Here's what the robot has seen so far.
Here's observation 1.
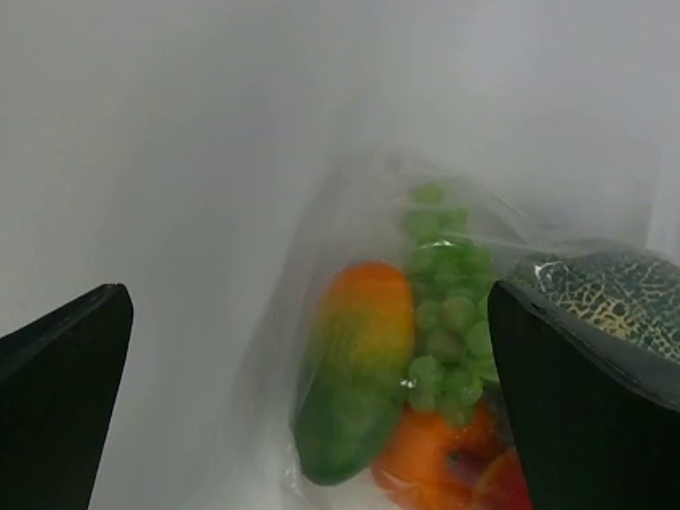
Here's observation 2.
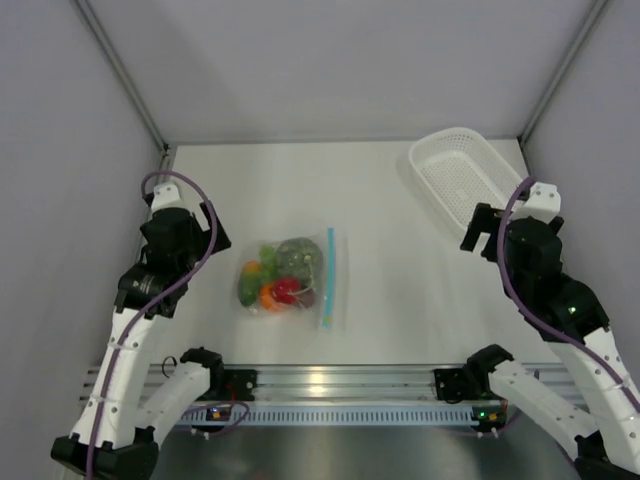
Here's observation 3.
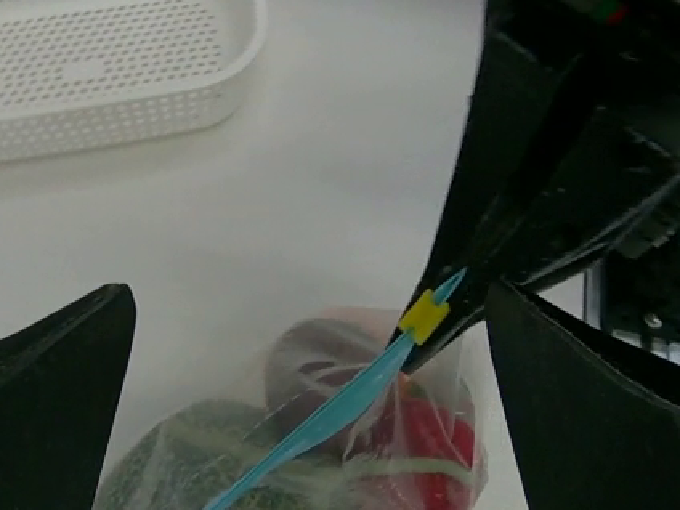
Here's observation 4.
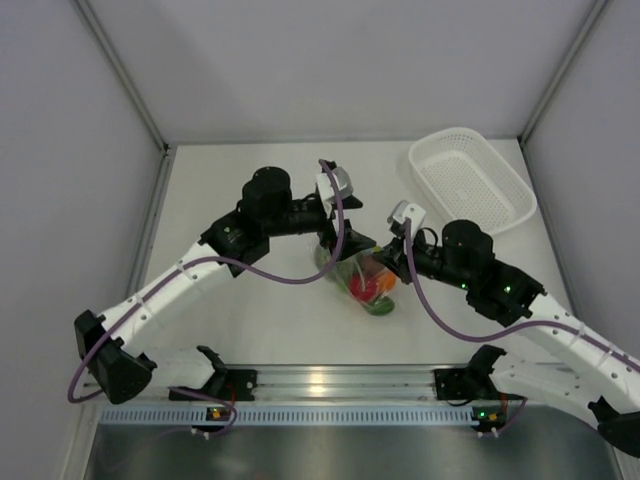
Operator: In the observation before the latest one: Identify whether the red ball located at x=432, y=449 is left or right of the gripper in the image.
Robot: Right.
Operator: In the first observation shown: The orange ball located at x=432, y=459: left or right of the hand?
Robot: Right.
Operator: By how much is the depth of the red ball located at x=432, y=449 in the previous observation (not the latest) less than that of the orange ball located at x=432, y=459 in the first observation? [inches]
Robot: 2.4 in.
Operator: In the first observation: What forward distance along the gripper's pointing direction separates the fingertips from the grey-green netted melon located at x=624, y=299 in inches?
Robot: 3.3 in.
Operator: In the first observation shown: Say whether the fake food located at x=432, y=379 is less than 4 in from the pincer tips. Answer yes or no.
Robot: No.
